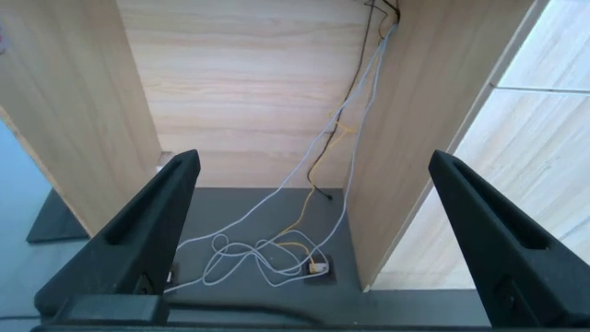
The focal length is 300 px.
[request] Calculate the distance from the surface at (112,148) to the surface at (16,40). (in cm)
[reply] approx. 33.5 cm
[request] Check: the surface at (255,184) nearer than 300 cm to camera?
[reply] yes
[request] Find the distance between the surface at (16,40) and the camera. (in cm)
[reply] approx. 51.0 cm
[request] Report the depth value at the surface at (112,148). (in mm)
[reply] approx. 807 mm
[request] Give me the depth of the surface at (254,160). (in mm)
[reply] approx. 1241 mm
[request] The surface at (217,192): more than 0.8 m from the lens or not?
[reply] yes
